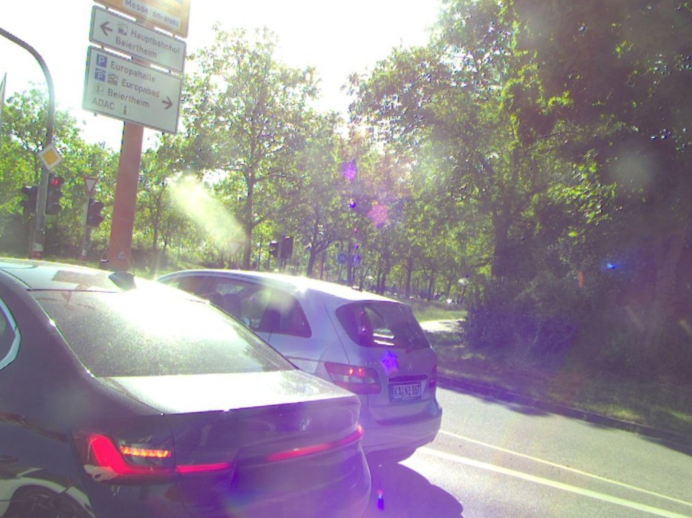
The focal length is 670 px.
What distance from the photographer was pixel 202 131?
34.8 metres

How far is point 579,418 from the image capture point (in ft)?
36.7

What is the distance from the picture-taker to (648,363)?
44.6ft

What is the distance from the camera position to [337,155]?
3621cm

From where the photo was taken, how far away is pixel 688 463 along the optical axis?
844cm

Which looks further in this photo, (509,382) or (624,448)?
(509,382)

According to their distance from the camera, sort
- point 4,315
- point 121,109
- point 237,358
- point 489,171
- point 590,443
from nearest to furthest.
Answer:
point 4,315
point 237,358
point 590,443
point 121,109
point 489,171

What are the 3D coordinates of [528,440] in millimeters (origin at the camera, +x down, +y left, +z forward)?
(2259, -2352, 8514)

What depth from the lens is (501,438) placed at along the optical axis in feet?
27.9

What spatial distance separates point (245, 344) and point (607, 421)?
29.8ft

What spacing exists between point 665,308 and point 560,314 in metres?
2.43

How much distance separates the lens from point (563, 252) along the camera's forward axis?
64.7 ft

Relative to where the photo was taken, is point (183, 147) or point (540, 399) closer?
point (540, 399)

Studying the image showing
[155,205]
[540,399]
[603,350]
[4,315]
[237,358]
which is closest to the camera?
[4,315]

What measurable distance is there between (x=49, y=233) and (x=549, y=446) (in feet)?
268

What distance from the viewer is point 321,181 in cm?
3528

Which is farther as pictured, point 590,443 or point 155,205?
point 155,205

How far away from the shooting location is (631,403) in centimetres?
1185

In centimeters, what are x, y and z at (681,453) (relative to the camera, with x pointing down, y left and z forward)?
(260, -464, 910)

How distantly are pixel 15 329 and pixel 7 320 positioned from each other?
0.05 m

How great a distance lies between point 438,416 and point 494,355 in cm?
1129

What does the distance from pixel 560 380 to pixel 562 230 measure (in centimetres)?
350

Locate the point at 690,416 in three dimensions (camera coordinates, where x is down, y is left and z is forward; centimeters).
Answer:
(260, -590, 1127)
